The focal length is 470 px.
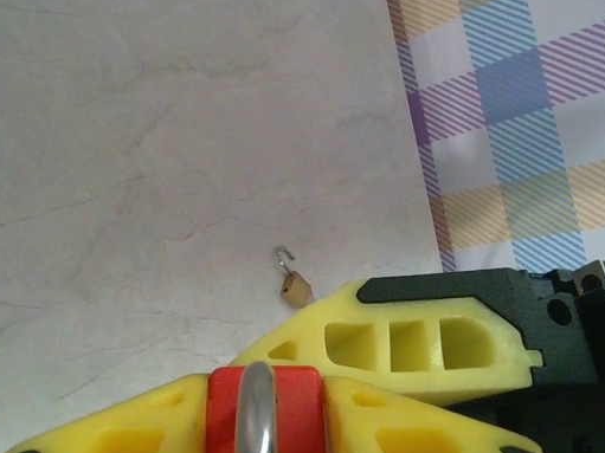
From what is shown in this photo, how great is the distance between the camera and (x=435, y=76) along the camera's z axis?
0.760 metres

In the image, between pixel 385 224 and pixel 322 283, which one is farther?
pixel 385 224

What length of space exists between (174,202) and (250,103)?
0.134 m

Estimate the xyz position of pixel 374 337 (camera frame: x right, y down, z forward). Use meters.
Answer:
(0.016, 0.024, 0.104)

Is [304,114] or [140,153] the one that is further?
[304,114]

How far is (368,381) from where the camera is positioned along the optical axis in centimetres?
9.9

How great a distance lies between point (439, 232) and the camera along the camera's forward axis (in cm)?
77.4

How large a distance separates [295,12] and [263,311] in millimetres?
322

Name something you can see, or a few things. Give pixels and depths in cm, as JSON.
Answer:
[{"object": "small brass lock", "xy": [296, 286], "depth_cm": 40.4}, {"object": "red padlock", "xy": [296, 425], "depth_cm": 8.0}]

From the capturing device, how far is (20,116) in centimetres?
25.0

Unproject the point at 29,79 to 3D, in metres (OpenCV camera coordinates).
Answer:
(-0.159, -0.086, 0.257)

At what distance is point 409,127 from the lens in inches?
26.88

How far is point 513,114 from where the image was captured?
0.699 meters

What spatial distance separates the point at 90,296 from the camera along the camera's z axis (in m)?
0.265

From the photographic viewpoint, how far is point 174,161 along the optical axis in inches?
13.10

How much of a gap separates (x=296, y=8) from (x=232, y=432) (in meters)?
0.502

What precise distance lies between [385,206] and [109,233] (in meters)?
0.372

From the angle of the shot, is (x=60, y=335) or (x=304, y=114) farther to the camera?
(x=304, y=114)
